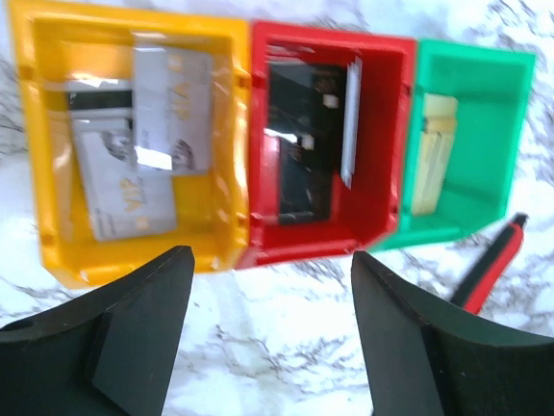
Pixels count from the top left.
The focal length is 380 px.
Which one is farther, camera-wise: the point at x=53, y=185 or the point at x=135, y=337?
The point at x=53, y=185.
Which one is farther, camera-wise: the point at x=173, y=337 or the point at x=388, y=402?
The point at x=173, y=337.
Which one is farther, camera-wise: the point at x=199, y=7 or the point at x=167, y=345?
The point at x=199, y=7.
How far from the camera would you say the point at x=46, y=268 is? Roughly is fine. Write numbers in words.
Nine inches.
